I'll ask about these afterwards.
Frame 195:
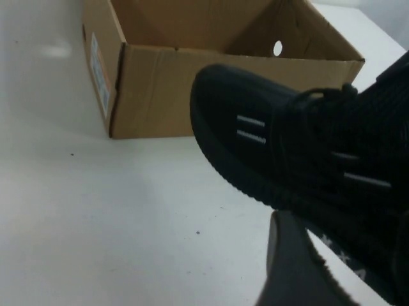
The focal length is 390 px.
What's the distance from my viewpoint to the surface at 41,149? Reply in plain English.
Roughly 41.1 centimetres from the viewpoint.
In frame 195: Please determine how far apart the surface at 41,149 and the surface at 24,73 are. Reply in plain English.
Roughly 13.3 centimetres.
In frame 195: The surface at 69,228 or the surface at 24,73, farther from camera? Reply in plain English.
The surface at 24,73.
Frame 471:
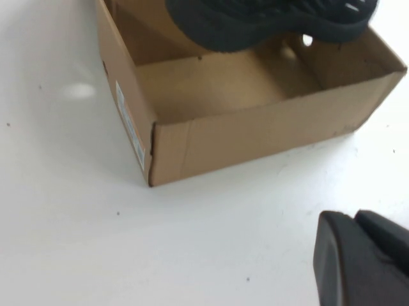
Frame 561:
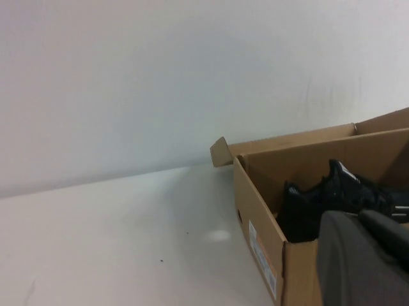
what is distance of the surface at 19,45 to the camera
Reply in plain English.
It's 65.1 centimetres away.
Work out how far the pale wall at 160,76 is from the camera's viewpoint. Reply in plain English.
Close to 72.9 centimetres.
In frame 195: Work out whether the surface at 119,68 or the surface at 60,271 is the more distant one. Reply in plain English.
The surface at 119,68 is the farther one.
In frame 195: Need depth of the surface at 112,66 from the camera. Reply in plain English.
Approximately 39.9 centimetres.
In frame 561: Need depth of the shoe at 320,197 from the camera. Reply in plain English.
Approximately 55.9 centimetres.
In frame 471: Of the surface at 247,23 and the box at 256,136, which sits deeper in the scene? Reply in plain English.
The box at 256,136, I'd say.
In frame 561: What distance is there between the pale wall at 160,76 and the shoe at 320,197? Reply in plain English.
It's about 36.7 centimetres.
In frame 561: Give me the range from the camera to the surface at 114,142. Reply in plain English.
Somewhere near 78.2 centimetres.
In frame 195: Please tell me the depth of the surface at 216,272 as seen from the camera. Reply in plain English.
Close to 36.9 centimetres.
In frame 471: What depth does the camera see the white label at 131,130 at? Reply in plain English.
The white label at 131,130 sits about 45.7 centimetres away.
